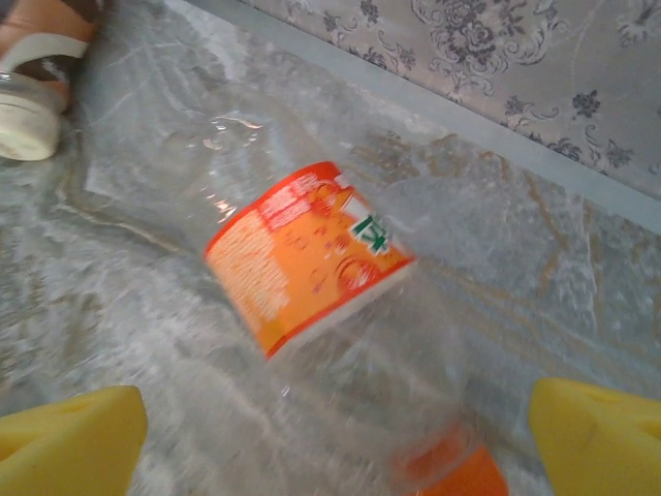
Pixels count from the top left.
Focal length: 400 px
### For a loop over y counting up from 0 in top-left-origin pixel coordinates, which is reached first, the brown bottle at (44, 33) or the white cap at (28, 124)?
a: the white cap b: the brown bottle
b: the brown bottle

### If you swept your gaze across the photo from one side edge to the other, which edge, right or left, should you start from to reach the white cap at (28, 124) as late as possible?
a: left b: right
b: right

